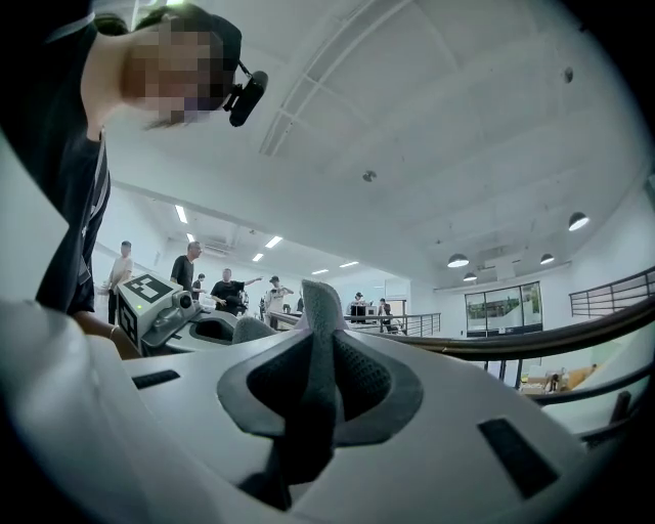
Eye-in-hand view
Which one is less deep in the scene, the cloth at pixel x=317, y=306 or the spot at pixel x=421, y=339? Tell me briefly. Answer: The cloth at pixel x=317, y=306, it seems.
Please report the distance between the lens and the spot at pixel x=386, y=224. Tell me briefly. Answer: Roughly 380 cm from the viewpoint.
How far does the spot at pixel x=316, y=264 lie from the point of view of this shot? Answer in a sentence. Answer: It's about 622 cm away.
Is the spot at pixel x=391, y=154 set back farther from the camera than the spot at pixel x=346, y=129? True or false? Answer: True.
Looking at this photo, what's the depth of the spot at pixel x=389, y=165? Tell me briefly. Answer: About 252 cm.
From the camera, how far is the spot at pixel x=426, y=175? Answer in a sentence. Answer: The depth is 254 cm.
Between the cloth at pixel x=317, y=306 and the spot at pixel x=386, y=224, how far is it? Tell me briefly. Answer: Around 413 cm.
